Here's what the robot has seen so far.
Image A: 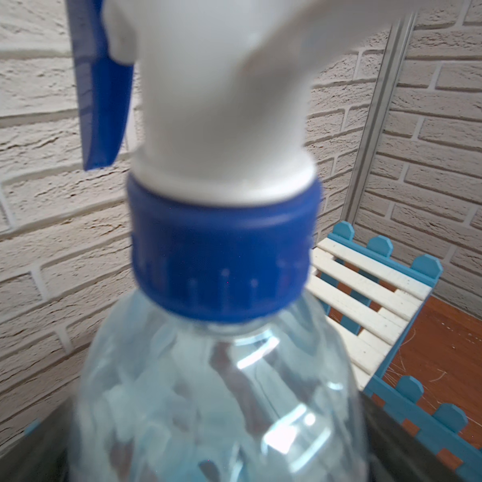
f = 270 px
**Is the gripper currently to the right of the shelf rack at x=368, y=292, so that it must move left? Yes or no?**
No.

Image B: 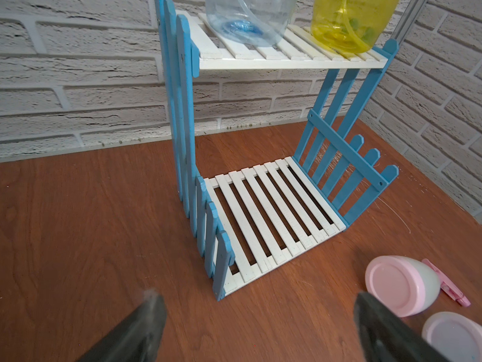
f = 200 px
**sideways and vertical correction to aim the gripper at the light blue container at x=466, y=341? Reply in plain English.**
Translate 10.8 inches right and 8.1 inches down.

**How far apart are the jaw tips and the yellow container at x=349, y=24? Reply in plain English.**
I estimate 10.7 inches.

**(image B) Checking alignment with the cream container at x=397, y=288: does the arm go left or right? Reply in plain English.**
Easy: right.

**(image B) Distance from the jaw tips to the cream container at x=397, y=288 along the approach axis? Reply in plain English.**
5.9 inches more.

